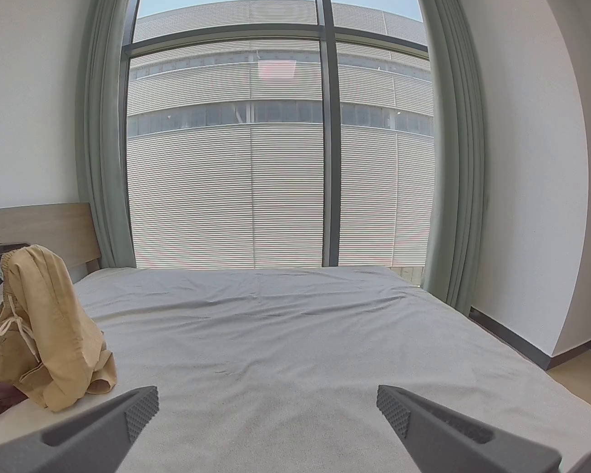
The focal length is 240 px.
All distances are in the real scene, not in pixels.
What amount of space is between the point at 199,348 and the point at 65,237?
1.224 metres

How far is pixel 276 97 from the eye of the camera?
1.517 meters

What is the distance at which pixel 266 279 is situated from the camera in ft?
4.062

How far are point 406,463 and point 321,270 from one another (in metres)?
1.196

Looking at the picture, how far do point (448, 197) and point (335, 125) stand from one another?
0.870m

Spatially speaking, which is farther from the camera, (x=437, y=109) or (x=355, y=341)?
(x=437, y=109)

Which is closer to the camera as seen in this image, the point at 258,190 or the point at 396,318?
the point at 396,318

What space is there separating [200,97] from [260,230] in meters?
1.021

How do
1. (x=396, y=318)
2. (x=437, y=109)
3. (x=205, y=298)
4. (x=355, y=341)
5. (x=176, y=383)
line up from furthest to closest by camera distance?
(x=437, y=109)
(x=205, y=298)
(x=396, y=318)
(x=355, y=341)
(x=176, y=383)

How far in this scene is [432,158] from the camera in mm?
1581

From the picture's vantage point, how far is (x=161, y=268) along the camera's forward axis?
1513 millimetres

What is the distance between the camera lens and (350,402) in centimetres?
40.1

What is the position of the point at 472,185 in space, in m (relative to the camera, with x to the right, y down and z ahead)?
(1.232, -0.383, 1.455)

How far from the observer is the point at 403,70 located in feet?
4.981

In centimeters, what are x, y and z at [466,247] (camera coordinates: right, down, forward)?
(122.1, 4.3, 150.0)

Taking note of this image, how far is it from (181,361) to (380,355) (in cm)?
53.1

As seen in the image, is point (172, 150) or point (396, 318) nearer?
point (396, 318)

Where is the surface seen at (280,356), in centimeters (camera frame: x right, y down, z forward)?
(-3.6, 31.1, 56.6)

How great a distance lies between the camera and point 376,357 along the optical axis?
563mm

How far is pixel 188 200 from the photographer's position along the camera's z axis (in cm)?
150.2

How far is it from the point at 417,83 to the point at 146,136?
1.982 metres

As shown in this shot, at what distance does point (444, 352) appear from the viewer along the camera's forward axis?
56.8 centimetres

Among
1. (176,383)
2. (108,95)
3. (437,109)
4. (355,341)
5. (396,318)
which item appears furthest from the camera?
(437,109)
